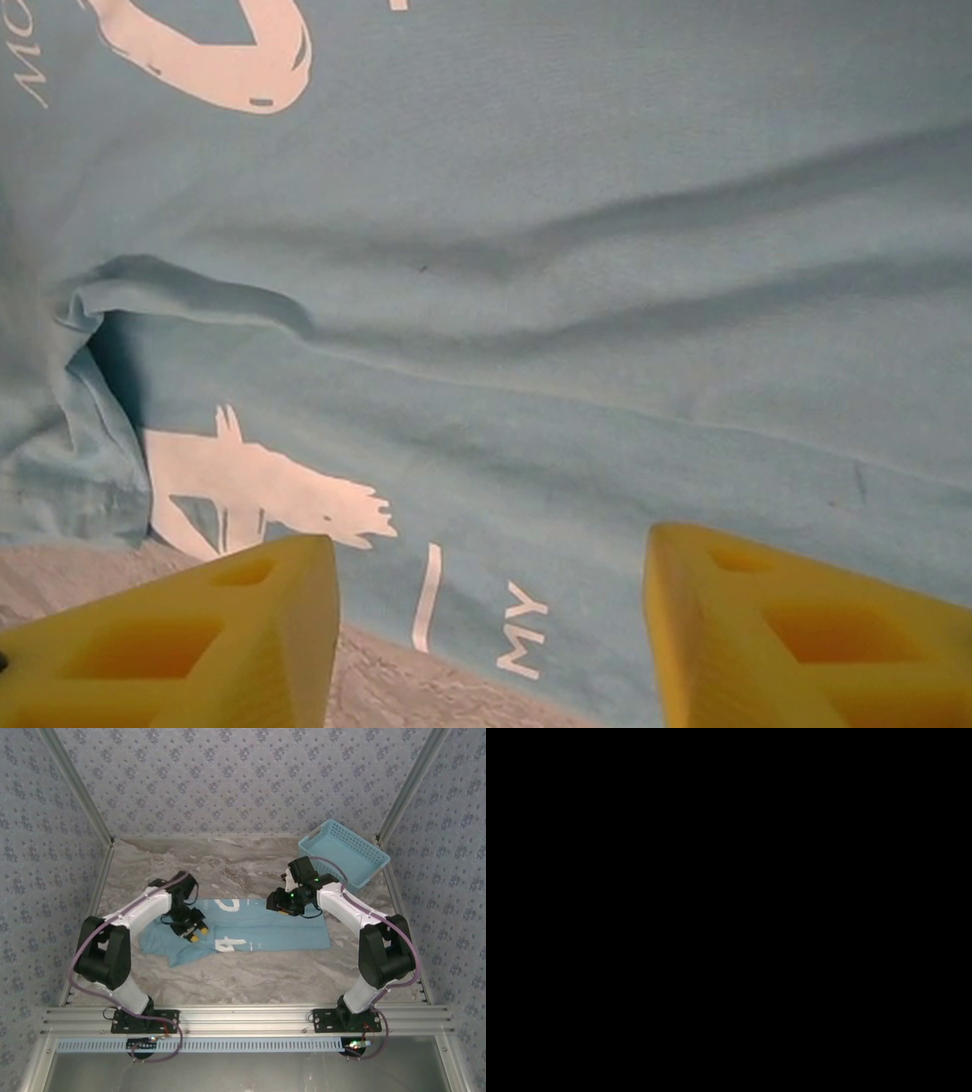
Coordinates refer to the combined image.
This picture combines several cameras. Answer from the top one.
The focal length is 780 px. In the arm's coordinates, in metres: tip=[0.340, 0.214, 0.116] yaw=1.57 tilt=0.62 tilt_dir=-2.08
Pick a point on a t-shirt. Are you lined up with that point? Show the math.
T-shirt: pixel (679, 232)
Going straight down, the gripper lands at: (718, 363)
Gap right in the picture: about -0.009 m
Gap up in the picture: about 0.030 m
Picture right, in the arm's axes = (cos(yaw), sin(yaw)) = (cos(1.57), sin(1.57)) = (0.001, 1.000)
Picture up, in the arm's axes = (-sin(yaw), cos(yaw)) = (-1.000, 0.001)
Move = gap right * picture right + gap up * picture up = -0.009 * (0.001, 1.000) + 0.030 * (-1.000, 0.001) = (-0.030, -0.009) m
New position = tip + move = (0.340, 0.214) + (-0.030, -0.009) = (0.310, 0.205) m
Distance to move = sqrt((-0.030)^2 + (-0.009)^2) = 0.031 m
Lined up (within 0.02 m)? 0.031 >= 0.02, so no
